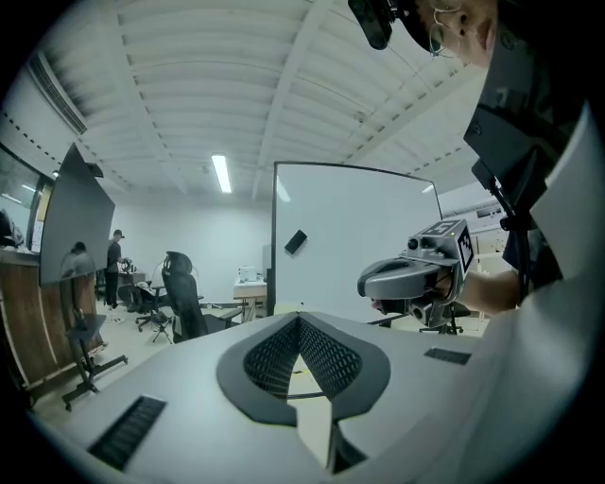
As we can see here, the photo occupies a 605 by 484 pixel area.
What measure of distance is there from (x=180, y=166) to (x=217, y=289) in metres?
2.796

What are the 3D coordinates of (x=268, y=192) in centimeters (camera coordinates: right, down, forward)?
(-82.0, -123.5, 364.6)

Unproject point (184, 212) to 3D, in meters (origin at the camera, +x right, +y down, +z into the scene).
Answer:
(-2.783, -0.642, 2.880)

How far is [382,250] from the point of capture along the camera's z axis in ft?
2.363

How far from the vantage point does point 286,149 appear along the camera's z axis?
2152 mm

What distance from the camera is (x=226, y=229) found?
3220 millimetres

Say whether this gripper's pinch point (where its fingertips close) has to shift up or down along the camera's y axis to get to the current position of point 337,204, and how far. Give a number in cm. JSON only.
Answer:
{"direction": "up", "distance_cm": 23.3}

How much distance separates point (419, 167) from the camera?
2.378 meters

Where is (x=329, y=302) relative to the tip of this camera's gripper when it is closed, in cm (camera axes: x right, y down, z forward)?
(13.6, 25.6, 54.3)

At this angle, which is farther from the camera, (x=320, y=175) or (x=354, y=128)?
(x=354, y=128)

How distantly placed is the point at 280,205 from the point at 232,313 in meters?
1.059

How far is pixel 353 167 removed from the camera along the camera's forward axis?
0.774m

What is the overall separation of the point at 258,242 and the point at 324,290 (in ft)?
10.013

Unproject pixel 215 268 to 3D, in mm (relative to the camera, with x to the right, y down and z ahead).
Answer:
(-1967, 705, 2994)

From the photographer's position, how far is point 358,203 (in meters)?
0.742

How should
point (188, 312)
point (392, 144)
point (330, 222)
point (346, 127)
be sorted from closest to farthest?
point (330, 222) < point (188, 312) < point (346, 127) < point (392, 144)

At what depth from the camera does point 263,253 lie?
342.8cm

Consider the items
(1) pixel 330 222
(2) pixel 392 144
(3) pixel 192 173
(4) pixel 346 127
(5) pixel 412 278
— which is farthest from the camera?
(3) pixel 192 173

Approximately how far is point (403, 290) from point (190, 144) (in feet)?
9.536

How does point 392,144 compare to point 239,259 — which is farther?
point 239,259

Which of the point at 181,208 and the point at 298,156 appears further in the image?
the point at 181,208

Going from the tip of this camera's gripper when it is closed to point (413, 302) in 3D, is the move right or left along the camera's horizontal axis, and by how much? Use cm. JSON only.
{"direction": "right", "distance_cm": 16.3}

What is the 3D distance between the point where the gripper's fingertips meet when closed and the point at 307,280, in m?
0.567

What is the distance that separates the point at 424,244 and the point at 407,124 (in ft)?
7.184

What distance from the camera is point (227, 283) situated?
120.41 inches

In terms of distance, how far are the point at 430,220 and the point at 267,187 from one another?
333.3cm

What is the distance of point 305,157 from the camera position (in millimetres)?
2370
